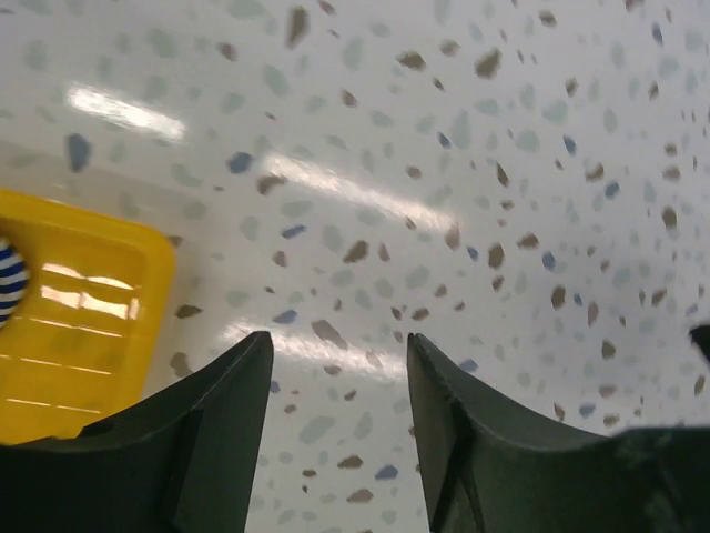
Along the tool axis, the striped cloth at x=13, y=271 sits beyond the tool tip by 7 cm.
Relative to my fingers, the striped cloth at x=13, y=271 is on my left.
